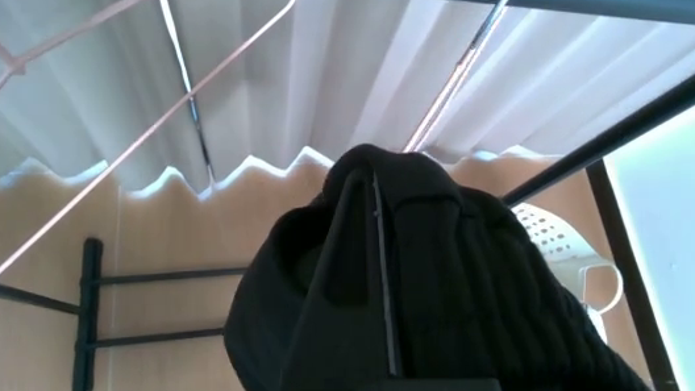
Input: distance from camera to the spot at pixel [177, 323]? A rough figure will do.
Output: roughly 1.2 m
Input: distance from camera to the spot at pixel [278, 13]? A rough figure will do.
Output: roughly 0.7 m
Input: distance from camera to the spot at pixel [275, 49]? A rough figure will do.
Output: roughly 0.8 m
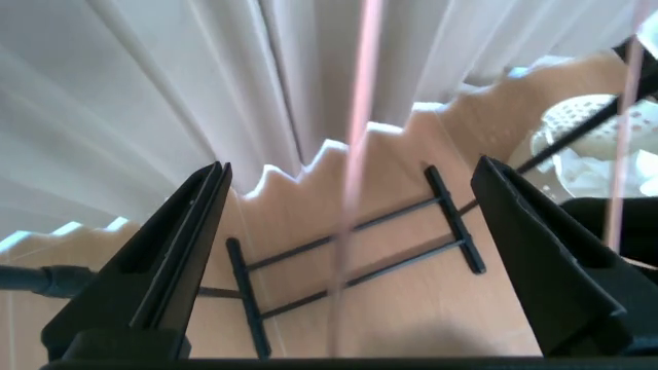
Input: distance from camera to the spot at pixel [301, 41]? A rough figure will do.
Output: roughly 0.7 m
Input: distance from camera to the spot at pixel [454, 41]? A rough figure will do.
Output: roughly 1.0 m
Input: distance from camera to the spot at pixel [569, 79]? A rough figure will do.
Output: roughly 1.4 m
